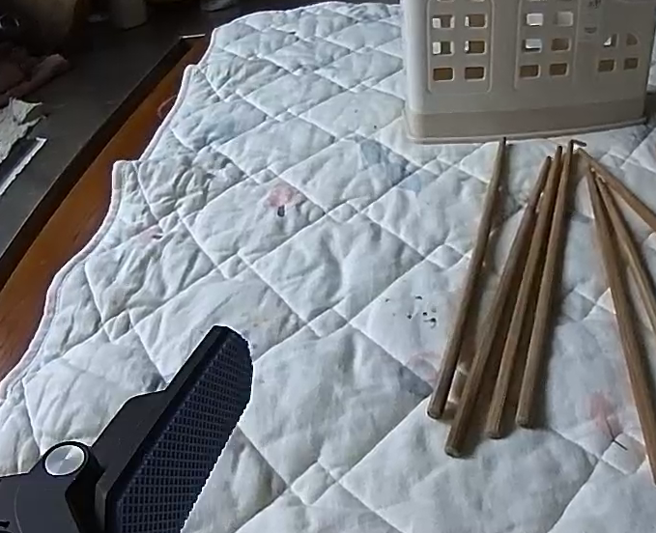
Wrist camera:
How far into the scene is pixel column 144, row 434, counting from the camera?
8.7 cm

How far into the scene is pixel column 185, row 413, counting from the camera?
9.5 cm

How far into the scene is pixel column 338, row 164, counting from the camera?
41.4 cm

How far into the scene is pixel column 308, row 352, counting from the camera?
28.5 cm

